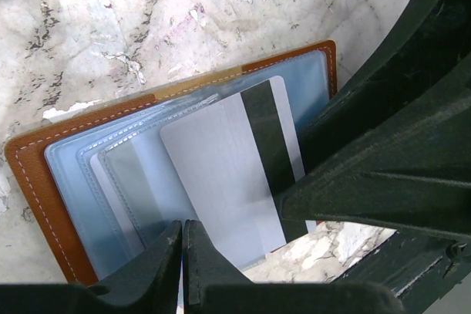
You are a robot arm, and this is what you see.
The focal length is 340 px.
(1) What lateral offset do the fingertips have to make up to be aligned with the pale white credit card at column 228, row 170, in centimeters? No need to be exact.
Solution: 2cm right.
